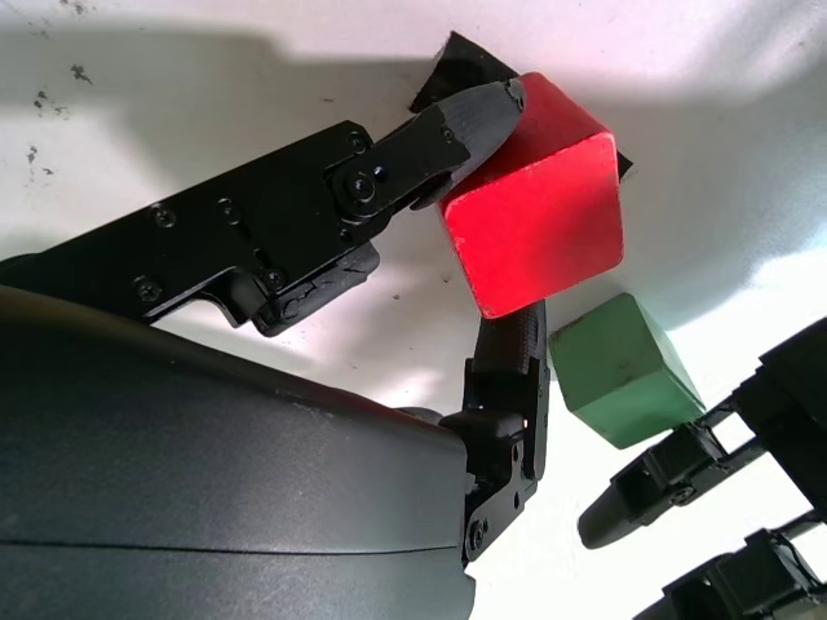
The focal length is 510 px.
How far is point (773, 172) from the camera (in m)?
0.19
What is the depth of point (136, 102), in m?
0.17
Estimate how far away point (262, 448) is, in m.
0.06
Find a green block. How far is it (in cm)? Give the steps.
Pixel: (626, 368)
Edges: (587, 313), (651, 436)
Size in the image = √((651 − 587)² + (436 − 313)²) = 139 px
Physical size ≈ 6.3 cm
Distance = focal length × physical size / size in the image = 510 × 6.3 / 139 = 23.1 cm
